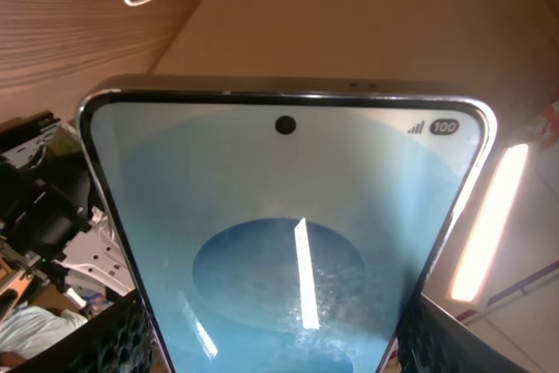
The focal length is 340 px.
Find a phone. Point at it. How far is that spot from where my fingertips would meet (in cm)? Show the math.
Where the fingertips would meet: at (273, 306), depth ≈ 9.5 cm
Phone: at (284, 184), depth ≈ 6.7 cm
Ahead = object depth − fingertip depth = 6.7 − 9.5 = -2.8 cm
Right of the fingertips ≈ 0.2 cm
Down from the fingertips ≈ -3.4 cm
Straight-line distance = √(ahead² + right² + down²) = √((-2.8)² + 0.2² + (-3.4)²) = 4.4 cm
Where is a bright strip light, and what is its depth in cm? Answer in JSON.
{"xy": [481, 244], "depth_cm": 254.4}
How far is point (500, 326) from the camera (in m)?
2.830
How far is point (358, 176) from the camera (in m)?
0.066
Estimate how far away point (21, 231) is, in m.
0.416
